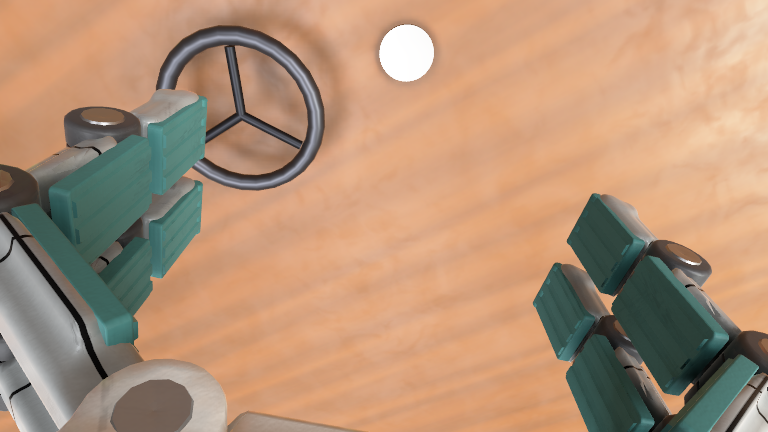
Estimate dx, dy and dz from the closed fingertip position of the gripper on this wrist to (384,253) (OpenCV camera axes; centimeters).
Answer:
(-0.1, 4.1, 32.4)

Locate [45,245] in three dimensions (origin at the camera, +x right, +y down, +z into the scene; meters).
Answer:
(-0.049, 0.004, 0.066)

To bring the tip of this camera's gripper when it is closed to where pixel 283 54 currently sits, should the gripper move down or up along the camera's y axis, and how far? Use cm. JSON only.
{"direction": "up", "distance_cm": 11.7}

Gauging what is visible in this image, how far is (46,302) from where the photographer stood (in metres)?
0.06

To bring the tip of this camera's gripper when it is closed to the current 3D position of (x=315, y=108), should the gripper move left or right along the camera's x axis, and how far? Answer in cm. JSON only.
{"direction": "left", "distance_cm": 5.5}

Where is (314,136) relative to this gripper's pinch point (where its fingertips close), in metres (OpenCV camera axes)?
(-0.057, -0.062, 0.213)

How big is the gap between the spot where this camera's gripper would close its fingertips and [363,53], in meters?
0.26

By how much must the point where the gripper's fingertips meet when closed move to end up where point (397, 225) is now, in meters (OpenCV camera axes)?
(0.012, 0.011, 0.307)

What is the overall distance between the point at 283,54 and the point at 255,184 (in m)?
0.11

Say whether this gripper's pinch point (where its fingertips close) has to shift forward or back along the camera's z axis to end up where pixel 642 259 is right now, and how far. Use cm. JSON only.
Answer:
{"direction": "back", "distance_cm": 2.7}

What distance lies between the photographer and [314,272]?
488 mm

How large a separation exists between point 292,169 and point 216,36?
113 mm

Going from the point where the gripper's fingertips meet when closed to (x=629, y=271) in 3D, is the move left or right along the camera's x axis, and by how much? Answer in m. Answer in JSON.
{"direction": "right", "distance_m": 0.066}

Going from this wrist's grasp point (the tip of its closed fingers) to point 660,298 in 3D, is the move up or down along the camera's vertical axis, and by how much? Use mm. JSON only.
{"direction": "down", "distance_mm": 21}

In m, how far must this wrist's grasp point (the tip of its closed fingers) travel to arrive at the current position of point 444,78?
0.27

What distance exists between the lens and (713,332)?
91 millimetres

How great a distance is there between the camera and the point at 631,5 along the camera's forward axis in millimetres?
351

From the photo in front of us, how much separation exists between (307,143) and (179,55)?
4.40 inches

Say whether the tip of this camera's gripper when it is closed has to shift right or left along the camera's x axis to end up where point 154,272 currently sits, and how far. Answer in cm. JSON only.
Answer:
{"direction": "left", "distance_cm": 6.7}

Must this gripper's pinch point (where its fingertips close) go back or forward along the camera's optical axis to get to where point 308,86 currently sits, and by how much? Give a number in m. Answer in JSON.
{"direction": "forward", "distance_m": 0.193}
